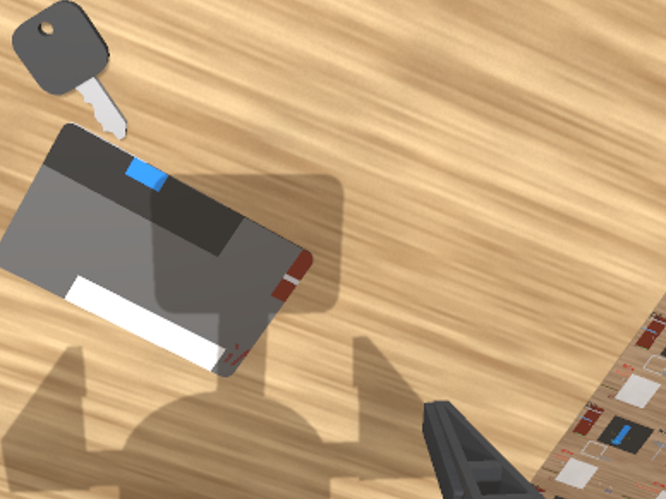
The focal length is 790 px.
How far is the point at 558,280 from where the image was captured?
0.851ft

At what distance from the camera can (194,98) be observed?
221 millimetres

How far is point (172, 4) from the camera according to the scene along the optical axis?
0.682 feet

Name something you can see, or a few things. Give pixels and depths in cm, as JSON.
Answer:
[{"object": "key", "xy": [69, 59], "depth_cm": 20.8}, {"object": "card", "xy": [150, 252], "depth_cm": 24.1}]

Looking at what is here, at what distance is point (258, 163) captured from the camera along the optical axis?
0.760ft

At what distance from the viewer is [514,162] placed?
239 mm

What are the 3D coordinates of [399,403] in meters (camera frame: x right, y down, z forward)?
(0.022, 0.052, 0.277)

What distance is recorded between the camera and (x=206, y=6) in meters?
0.209

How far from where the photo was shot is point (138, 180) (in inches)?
9.04

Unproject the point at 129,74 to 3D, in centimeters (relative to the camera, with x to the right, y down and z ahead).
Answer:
(-5.7, -4.9, 21.6)

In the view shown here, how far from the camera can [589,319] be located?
26.7cm
